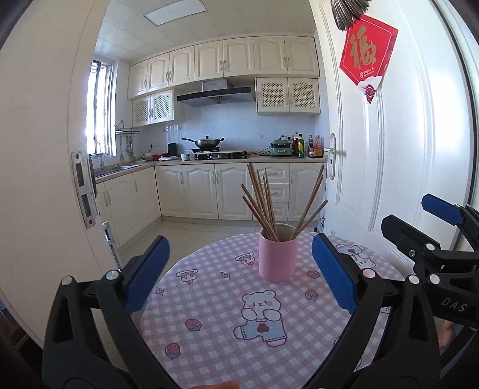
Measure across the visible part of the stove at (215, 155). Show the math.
Real size ~ 71.1 cm
Edges: (190, 156), (247, 154)
Size in the image = sqrt((247 - 190)**2 + (156 - 154)**2) = 57 px
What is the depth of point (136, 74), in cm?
204.3
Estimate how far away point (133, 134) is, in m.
2.386
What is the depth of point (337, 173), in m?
0.868
